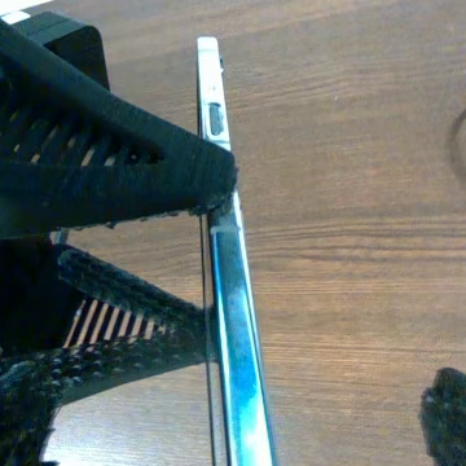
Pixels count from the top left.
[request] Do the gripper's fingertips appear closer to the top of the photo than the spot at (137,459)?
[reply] Yes
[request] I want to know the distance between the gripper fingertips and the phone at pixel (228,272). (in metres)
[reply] About 0.030 m
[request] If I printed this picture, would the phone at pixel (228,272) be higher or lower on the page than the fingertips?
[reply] Higher
